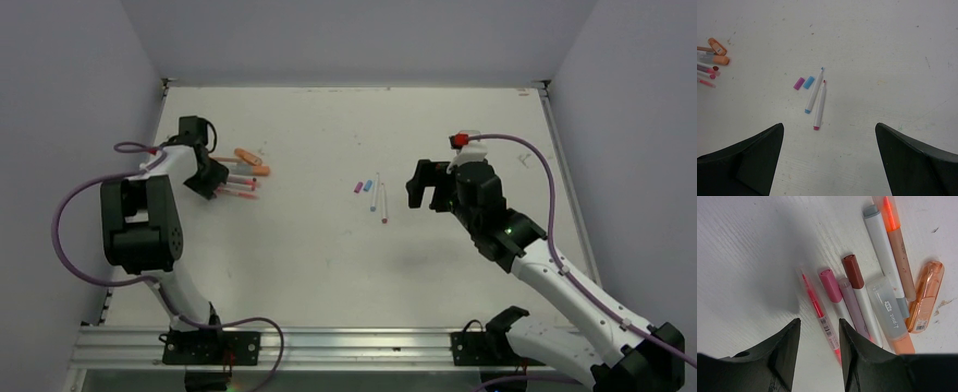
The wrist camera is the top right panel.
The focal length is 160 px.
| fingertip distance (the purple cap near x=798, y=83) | 24.1 cm |
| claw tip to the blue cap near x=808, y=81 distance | 23.3 cm |
